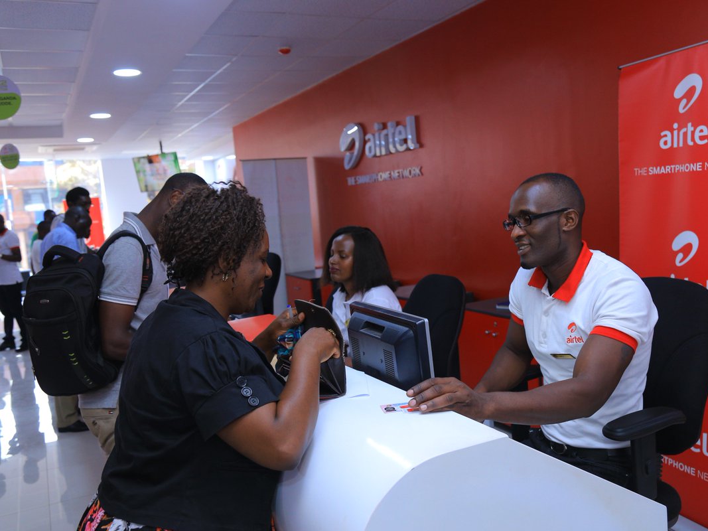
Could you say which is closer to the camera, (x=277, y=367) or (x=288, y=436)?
(x=288, y=436)

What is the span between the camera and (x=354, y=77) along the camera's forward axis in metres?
6.20

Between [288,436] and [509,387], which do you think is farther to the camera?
[509,387]

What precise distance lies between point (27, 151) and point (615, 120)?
1167 cm

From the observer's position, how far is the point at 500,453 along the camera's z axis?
119 cm

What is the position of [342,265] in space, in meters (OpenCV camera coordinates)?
(-0.06, 0.00, 3.20)

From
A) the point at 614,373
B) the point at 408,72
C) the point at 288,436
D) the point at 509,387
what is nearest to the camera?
the point at 288,436

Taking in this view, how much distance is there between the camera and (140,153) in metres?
13.7

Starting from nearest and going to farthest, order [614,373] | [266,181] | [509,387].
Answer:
[614,373], [509,387], [266,181]

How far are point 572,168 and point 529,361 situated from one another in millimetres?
1932

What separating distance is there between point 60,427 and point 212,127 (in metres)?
6.48

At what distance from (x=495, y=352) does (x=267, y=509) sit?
2.69 metres

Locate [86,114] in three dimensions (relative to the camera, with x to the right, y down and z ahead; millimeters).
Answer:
(-3408, -1925, 7674)

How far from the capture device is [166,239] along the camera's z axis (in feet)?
4.53

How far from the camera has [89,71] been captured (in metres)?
5.47

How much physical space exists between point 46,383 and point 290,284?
16.2 feet

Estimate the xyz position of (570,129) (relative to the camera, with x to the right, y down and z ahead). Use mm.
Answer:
(1366, -861, 3740)

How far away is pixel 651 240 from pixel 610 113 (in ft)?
3.18

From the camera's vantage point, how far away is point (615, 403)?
6.06ft

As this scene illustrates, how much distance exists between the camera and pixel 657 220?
2.84m

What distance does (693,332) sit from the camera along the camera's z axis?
6.21ft

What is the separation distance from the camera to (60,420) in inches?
188

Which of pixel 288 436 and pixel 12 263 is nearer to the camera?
pixel 288 436
